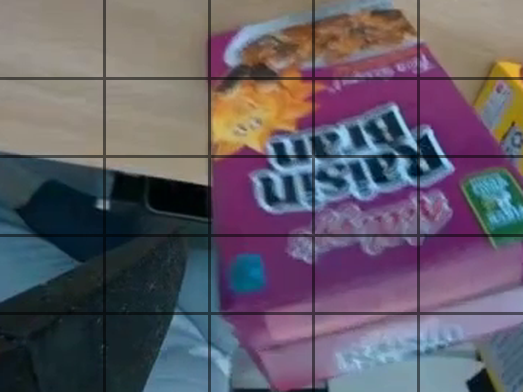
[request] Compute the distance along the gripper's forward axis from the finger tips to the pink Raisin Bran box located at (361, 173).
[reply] Roughly 1.2 centimeters
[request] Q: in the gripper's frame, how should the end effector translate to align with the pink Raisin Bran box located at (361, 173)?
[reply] 0.1 centimeters left; 1.3 centimeters up
